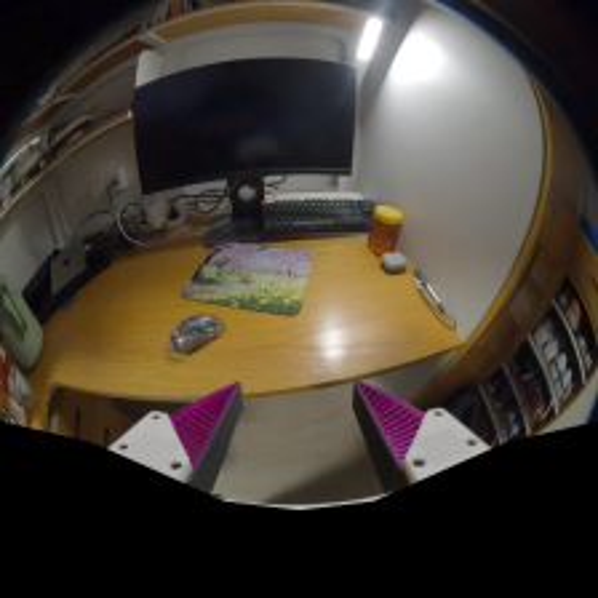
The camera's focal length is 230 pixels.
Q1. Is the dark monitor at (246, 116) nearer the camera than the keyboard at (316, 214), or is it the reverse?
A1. the dark monitor

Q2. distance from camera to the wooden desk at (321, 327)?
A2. 0.426 metres

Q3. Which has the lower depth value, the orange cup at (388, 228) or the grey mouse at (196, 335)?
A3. the grey mouse

